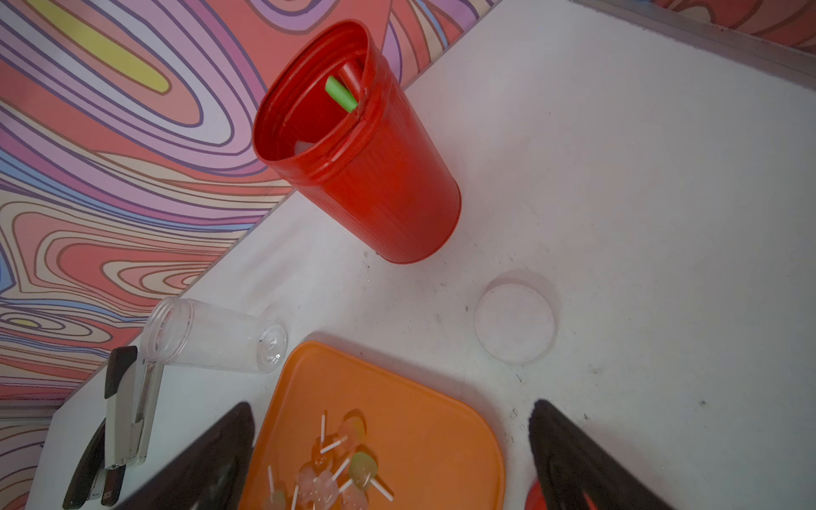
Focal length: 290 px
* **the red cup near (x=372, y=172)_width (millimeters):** 91
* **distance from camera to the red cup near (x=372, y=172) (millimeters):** 186
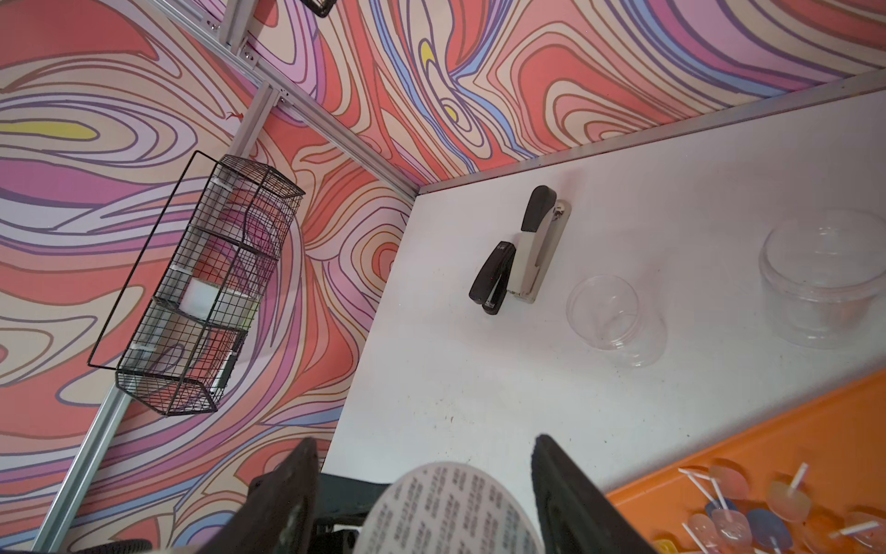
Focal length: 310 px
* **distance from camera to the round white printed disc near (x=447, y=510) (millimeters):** 83
